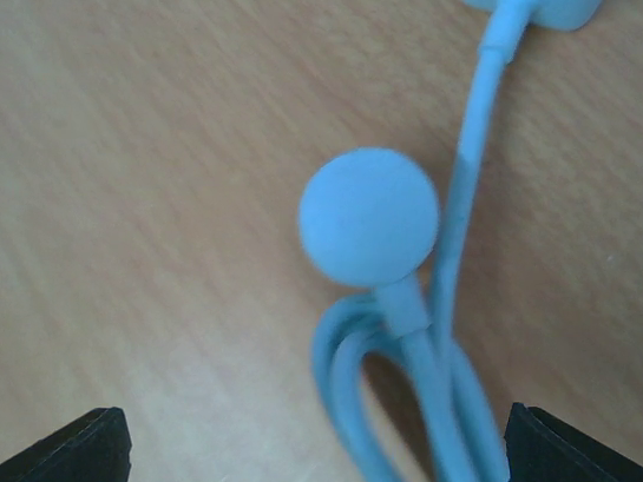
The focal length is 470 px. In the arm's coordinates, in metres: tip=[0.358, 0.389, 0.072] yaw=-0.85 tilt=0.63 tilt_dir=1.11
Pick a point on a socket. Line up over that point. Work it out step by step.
Socket: at (566, 8)
Spot straight below the gripper: (348, 406)
Error right in the picture ≈ 0.062 m
Error up in the picture ≈ 0.110 m
Picture right, in the arm's axes = (cos(yaw), sin(yaw)) = (cos(-0.85), sin(-0.85)) = (0.660, -0.751)
Picture up, in the arm's axes = (-sin(yaw), cos(yaw)) = (0.751, 0.660)
Move = error right × picture right + error up × picture up = 0.062 × (0.660, -0.751) + 0.110 × (0.751, 0.660) = (0.124, 0.026) m
Target = tip + move = (0.358, 0.389) + (0.124, 0.026) = (0.482, 0.415) m
Length of the move = √(0.124² + 0.026²) = 0.127 m
Lined up before the move (within 0.02 m)? 0.127 ≥ 0.02, so no
